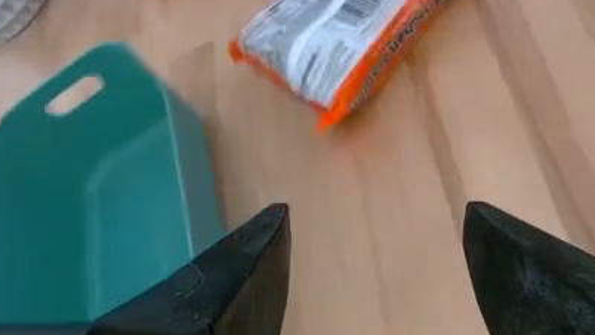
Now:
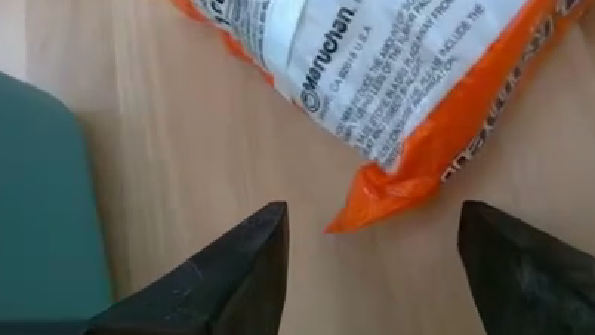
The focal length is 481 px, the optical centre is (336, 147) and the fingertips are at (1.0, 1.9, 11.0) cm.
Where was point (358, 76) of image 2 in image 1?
[319, 76]
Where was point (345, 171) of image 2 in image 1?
[316, 110]
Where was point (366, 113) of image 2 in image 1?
[322, 88]
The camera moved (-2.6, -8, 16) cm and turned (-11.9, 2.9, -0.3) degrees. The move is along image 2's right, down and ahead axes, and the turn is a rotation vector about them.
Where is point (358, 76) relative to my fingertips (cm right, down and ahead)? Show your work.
Same point in image 1: (319, 76)
Lens distortion: small
Corrected for the turn = (319, 76) rotated by (11.9, -2.9, 0.3) degrees = (294, -31)
Shift in y = -31 − 76 = -107 px
Pixels from centre = -31 − 147 = -178 px
Depth = (focal length × move down − pixels from centre × move ahead) ÷ shift = (481 × (-8) − (-178) × 16) ÷ (-107) = (-3848 − (-2848)) ÷ (-107) = -1000 ÷ (-107) = 9.3 cm
Right of the camera = (x − centre x) × depth ÷ focal length = (358 − 336) × 9.3 ÷ 481 = 0.4 cm
Down from the camera = (y − centre y) × depth ÷ focal length = (76 − 147) × 9.3 ÷ 481 = -1.4 cm
Offset = (right, down, depth) − fingertips = (0.4, -1.4, 9.3) − (1.0, 1.9, 11.0) = (-0.6, -3.3, -1.7) cm
Between the fingers? no
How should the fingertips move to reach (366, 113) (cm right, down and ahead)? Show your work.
Same point in image 1: (322, 88)
Lens distortion: small
Corrected for the turn = (322, 88) rotated by (11.9, -2.9, 0.3) degrees = (297, -18)
Shift in y = -18 − 113 = -131 px
Pixels from centre = -18 − 147 = -165 px
Depth = (focal length × move down − pixels from centre × move ahead) ÷ shift = (481 × (-8) − (-165) × 16) ÷ (-131) = (-3848 − (-2640)) ÷ (-131) = -1208 ÷ (-131) = 9.2 cm
Right of the camera = (x − centre x) × depth ÷ focal length = (366 − 336) × 9.2 ÷ 481 = 0.6 cm
Down from the camera = (y − centre y) × depth ÷ focal length = (113 − 147) × 9.2 ÷ 481 = -0.7 cm
Offset = (right, down, depth) − fingertips = (0.6, -0.7, 9.2) − (1.0, 1.9, 11.0) = (-0.4, -2.6, -1.8) cm
Between the fingers? no
